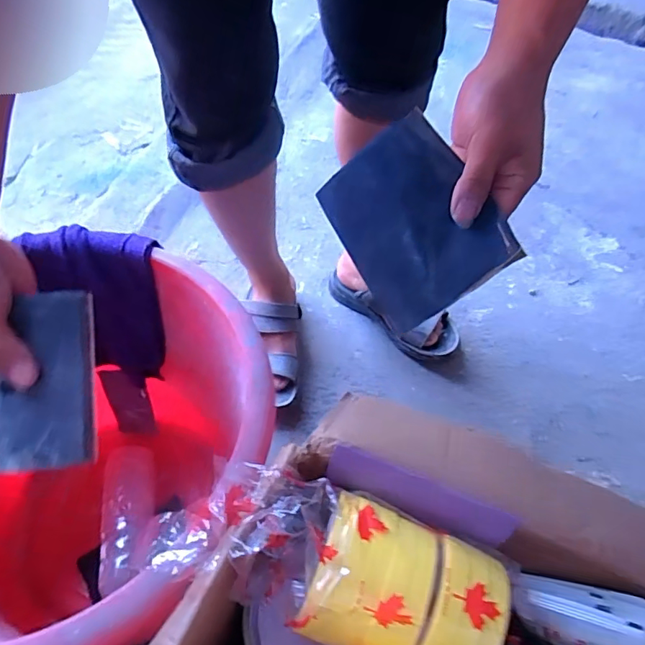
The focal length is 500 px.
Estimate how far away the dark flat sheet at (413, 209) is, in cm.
38.7
